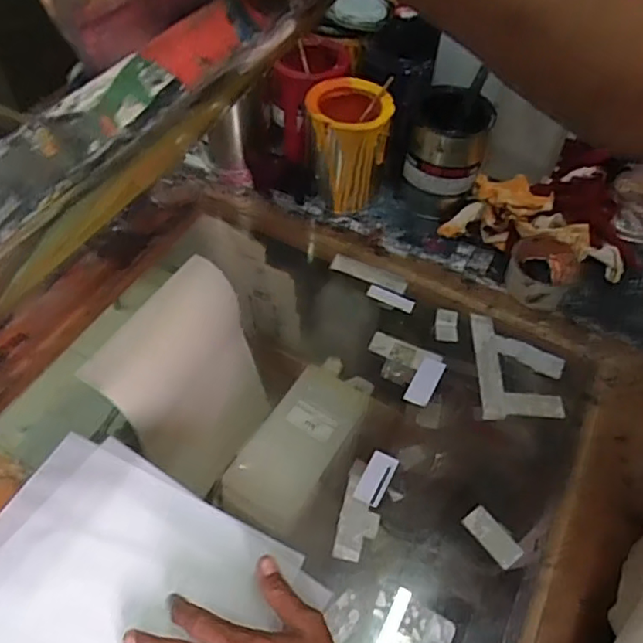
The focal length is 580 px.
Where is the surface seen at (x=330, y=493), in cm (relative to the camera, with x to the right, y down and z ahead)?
(0.9, 16.7, 57.2)

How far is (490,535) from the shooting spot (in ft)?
1.822

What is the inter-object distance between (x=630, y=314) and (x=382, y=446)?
0.365 m

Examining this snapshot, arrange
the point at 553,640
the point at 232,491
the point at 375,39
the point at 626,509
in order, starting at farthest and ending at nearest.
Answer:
the point at 375,39 > the point at 232,491 > the point at 626,509 > the point at 553,640

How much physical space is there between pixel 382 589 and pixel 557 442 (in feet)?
0.787

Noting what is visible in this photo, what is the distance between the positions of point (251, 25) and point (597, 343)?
561mm

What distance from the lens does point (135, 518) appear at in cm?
55.0

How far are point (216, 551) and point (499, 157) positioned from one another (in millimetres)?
618

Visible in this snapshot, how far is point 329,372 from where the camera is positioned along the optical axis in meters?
0.750

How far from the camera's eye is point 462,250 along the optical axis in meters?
0.765

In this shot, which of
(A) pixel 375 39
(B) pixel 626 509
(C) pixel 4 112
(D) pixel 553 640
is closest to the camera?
(D) pixel 553 640

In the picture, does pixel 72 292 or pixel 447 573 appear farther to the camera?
pixel 72 292

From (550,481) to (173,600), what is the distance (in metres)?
0.370

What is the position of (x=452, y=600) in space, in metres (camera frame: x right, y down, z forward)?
(0.116, 0.247, 0.521)

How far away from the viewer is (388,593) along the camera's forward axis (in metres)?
0.524

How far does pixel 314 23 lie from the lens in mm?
796

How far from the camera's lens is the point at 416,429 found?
0.621 metres

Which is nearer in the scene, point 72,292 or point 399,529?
point 399,529

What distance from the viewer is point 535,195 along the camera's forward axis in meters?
0.751

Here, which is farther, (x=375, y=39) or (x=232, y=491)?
(x=375, y=39)

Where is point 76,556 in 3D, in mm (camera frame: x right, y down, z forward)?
(-218, 208, 526)

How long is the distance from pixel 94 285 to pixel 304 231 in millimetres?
275

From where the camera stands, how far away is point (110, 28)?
0.934 ft
